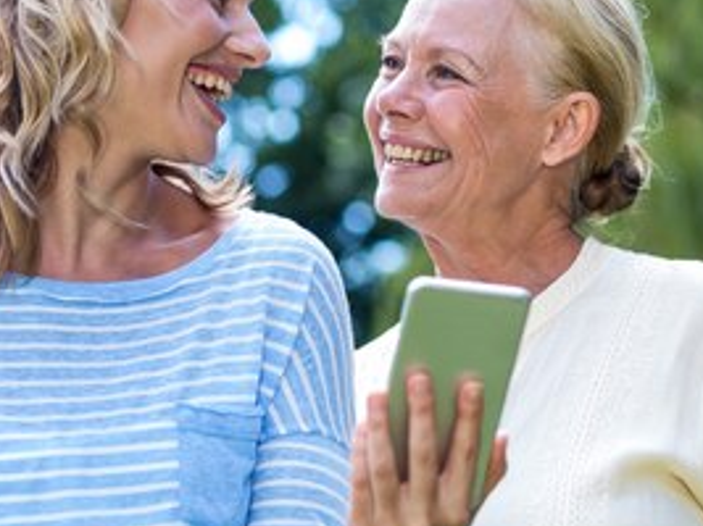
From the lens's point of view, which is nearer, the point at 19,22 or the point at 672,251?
the point at 19,22

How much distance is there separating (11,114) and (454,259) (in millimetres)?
941

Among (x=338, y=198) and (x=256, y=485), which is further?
(x=338, y=198)

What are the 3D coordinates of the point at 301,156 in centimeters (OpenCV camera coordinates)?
(-32, -68, 2023)

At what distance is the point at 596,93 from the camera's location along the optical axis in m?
3.93

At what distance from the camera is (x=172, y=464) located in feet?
9.61

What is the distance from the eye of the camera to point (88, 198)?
3.09m

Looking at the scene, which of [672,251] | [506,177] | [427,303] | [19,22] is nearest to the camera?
[427,303]

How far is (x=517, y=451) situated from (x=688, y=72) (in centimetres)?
678

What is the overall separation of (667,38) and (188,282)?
24.6ft

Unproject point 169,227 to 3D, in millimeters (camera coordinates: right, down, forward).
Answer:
(-182, -36, 3162)

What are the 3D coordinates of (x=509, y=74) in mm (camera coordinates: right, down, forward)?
(194, -231, 3871)

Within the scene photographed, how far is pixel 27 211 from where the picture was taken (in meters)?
3.06

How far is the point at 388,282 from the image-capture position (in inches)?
419

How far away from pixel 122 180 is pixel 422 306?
1.97 ft

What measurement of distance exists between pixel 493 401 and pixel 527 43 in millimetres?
1306

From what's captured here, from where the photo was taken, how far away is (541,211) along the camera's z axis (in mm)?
3935

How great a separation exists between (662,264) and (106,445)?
116cm

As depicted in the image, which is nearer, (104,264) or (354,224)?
(104,264)

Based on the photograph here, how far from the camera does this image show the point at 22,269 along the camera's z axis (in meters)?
3.07

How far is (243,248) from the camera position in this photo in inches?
122

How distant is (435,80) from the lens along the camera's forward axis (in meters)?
3.86

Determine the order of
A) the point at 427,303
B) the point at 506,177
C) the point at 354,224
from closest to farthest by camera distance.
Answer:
the point at 427,303 < the point at 506,177 < the point at 354,224
